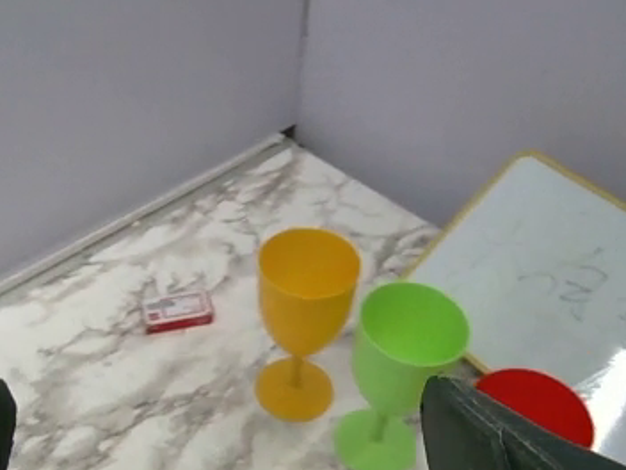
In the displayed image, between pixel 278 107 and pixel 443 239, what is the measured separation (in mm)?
353

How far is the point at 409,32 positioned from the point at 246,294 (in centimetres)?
35.7

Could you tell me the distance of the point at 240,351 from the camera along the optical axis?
0.688 metres

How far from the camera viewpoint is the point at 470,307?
70.1 centimetres

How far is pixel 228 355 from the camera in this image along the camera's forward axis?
682 mm

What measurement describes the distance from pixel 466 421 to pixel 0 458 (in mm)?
90

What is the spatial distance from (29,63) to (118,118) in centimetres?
13.2

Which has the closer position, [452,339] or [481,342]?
[452,339]

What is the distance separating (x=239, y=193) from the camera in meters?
0.884

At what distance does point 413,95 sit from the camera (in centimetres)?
87.5

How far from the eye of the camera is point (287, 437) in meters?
0.617

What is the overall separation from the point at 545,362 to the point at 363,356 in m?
0.230

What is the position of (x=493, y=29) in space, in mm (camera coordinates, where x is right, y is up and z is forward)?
(186, 212, 769)

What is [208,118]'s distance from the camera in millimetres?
882

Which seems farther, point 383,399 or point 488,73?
point 488,73

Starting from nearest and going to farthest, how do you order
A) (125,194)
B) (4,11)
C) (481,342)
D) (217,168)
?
(4,11)
(481,342)
(125,194)
(217,168)

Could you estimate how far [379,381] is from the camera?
515 millimetres

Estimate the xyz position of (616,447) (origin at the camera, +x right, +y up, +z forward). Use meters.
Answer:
(0.262, -0.185, 0.609)

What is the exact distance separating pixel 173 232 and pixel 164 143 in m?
0.110

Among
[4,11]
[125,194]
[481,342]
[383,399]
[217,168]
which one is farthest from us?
[217,168]

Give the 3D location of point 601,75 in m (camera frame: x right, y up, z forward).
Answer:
(0.278, 0.152, 0.717)

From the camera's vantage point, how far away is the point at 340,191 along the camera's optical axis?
0.909 m

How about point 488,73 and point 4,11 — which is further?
point 488,73
